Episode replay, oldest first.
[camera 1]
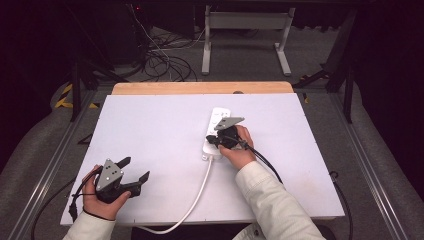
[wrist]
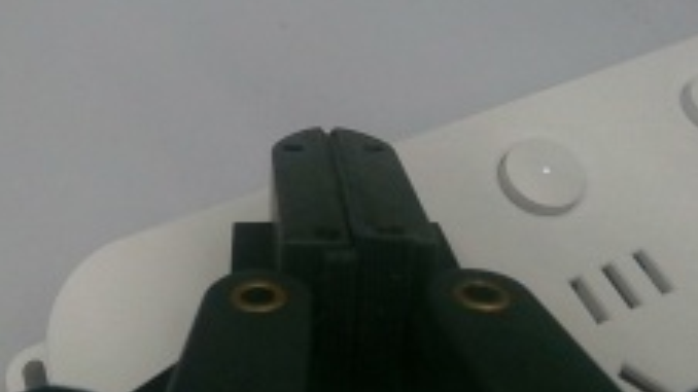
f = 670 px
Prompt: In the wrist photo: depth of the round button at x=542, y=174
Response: ~0.118 m

